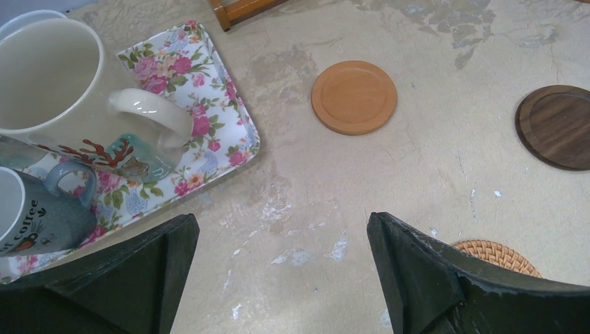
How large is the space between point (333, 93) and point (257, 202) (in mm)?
142

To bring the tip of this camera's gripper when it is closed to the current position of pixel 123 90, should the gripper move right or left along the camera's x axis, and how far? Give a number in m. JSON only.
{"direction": "left", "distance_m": 0.114}

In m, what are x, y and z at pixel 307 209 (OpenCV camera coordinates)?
(0.007, 0.038, 0.289)

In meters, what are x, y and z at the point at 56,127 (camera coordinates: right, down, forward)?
(-0.154, -0.027, 0.187)

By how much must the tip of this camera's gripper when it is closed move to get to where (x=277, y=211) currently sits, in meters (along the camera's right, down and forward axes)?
(-0.014, 0.015, 0.144)

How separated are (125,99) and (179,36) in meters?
0.214

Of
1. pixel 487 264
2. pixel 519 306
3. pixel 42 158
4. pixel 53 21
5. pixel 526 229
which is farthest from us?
pixel 42 158

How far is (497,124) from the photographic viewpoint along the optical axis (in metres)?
0.297

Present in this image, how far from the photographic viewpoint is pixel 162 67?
0.365 metres

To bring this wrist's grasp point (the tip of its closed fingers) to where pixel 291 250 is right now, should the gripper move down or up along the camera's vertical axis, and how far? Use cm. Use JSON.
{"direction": "down", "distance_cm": 5.0}

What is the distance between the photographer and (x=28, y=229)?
22.8 cm

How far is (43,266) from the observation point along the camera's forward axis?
0.289 metres

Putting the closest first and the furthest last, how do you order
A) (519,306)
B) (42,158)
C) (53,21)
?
(519,306)
(53,21)
(42,158)

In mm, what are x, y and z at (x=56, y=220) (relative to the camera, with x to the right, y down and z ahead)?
(-206, 43, 250)

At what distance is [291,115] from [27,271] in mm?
309

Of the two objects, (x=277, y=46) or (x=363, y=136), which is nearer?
(x=363, y=136)

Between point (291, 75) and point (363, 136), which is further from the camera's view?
point (291, 75)

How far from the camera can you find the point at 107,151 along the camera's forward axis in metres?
0.230

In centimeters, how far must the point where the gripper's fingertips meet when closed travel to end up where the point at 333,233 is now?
14.1

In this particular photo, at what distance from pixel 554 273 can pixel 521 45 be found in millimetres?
237

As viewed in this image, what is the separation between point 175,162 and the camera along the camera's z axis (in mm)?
308

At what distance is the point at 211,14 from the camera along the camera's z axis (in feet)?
1.277

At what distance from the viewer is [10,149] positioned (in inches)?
12.08

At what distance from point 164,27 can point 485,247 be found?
1.463ft

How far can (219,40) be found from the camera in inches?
14.68

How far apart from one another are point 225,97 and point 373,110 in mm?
164

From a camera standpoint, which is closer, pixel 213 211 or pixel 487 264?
pixel 487 264
